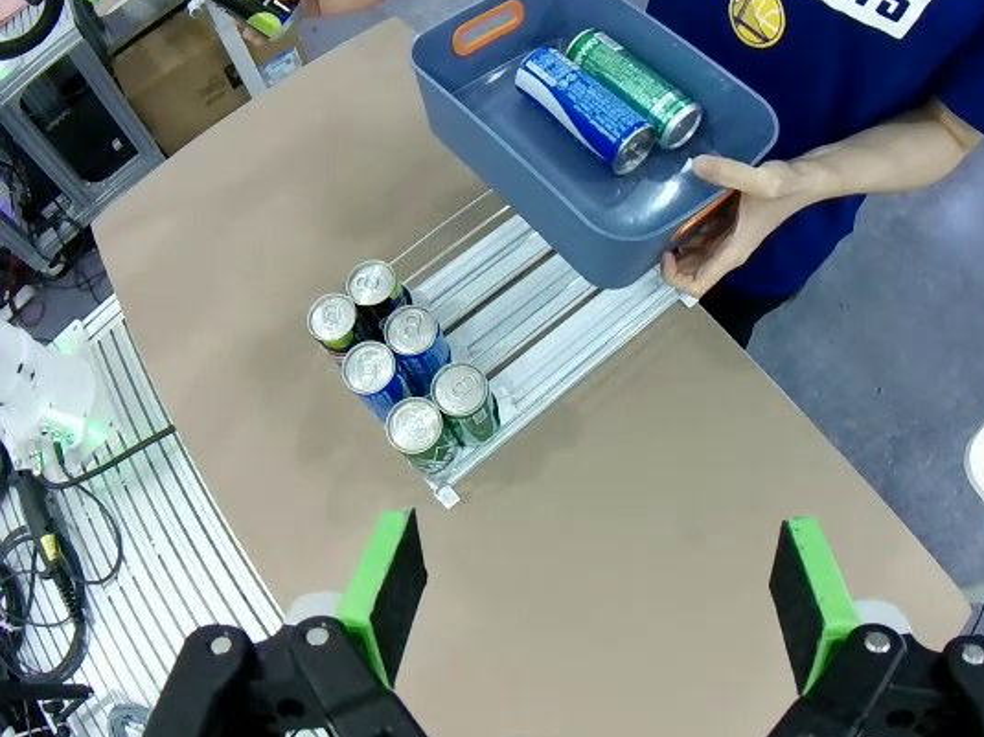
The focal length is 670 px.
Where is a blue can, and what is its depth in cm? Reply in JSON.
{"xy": [574, 98], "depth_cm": 54.5}
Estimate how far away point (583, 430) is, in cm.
72.6
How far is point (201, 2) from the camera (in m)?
1.38
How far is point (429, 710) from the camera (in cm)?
61.1
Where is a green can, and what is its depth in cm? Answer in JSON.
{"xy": [675, 116], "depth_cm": 54.0}
